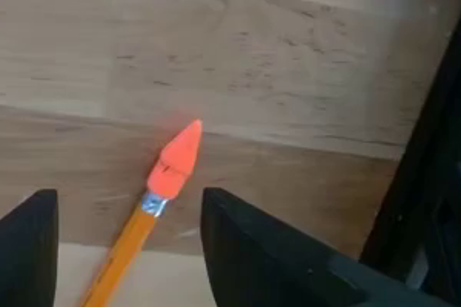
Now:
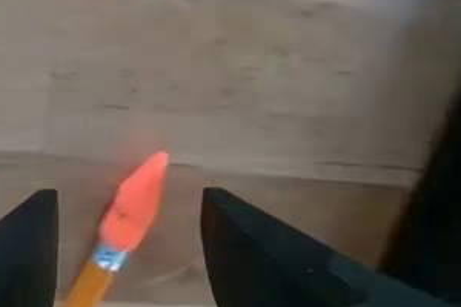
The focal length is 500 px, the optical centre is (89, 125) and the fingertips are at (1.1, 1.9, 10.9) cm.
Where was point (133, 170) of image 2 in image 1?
[175, 134]
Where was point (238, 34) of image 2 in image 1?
[258, 29]
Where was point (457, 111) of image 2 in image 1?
[429, 97]
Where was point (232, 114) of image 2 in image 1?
[254, 92]
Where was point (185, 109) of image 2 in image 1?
[216, 87]
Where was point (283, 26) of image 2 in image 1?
[293, 24]
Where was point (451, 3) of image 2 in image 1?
[424, 9]
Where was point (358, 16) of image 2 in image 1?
[351, 17]
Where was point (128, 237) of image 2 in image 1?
[170, 187]
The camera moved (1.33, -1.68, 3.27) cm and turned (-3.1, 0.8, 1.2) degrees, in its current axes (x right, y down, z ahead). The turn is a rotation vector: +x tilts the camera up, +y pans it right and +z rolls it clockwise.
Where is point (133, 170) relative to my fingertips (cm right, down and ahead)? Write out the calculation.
Match in image 1: (175, 134)
Lens distortion: small
Corrected for the turn = (175, 134) rotated by (3.1, -0.8, -1.2) degrees = (168, 105)
Parallax in y = 105 - 170 = -65 px
Pixels from centre = 105 - 125 = -20 px
Depth = (focal length * move down - pixels from centre * move ahead) / parallax = (500 * (-1.68) - (-20) * 3.27) / (-65) = (-840 - (-65.4)) / (-65) = -774.6 / (-65) = 11.9 cm
Right of the camera = (x - centre x) * depth / focal length = (133 - 89) * 11.9 / 500 = 1.0 cm
Down from the camera = (y - centre y) * depth / focal length = (170 - 125) * 11.9 / 500 = 1.1 cm
Offset = (right, down, depth) - fingertips = (1.0, 1.1, 11.9) - (1.1, 1.9, 10.9) = (-0.1, -0.8, 1.0) cm
Is that point where the fingertips would close? maybe
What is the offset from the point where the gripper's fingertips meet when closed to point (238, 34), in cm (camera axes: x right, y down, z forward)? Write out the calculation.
Match in image 1: (258, 29)
Lens distortion: small
Corrected for the turn = (258, 29) rotated by (3.1, -0.8, -1.2) degrees = (250, -2)
Parallax in y = -2 - 34 = -36 px
Pixels from centre = -2 - 125 = -127 px
Depth = (focal length * move down - pixels from centre * move ahead) / parallax = (500 * (-1.68) - (-127) * 3.27) / (-36) = (-840 - (-415.29)) / (-36) = -424.71 / (-36) = 11.8 cm
Right of the camera = (x - centre x) * depth / focal length = (238 - 89) * 11.8 / 500 = 3.5 cm
Down from the camera = (y - centre y) * depth / focal length = (34 - 125) * 11.8 / 500 = -2.1 cm
Offset = (right, down, depth) - fingertips = (3.5, -2.1, 11.8) - (1.1, 1.9, 10.9) = (2.4, -4.0, 0.9) cm
Is that point where the fingertips would close? no
